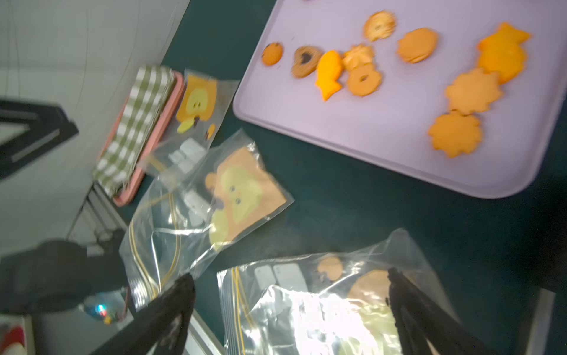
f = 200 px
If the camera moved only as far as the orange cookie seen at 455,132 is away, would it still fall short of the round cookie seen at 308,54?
yes
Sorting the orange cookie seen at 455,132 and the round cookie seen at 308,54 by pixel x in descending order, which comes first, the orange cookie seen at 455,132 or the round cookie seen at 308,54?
the orange cookie
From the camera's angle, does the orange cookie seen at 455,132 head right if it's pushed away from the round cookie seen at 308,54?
yes
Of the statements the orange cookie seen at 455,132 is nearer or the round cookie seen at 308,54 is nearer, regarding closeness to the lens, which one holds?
the orange cookie is nearer
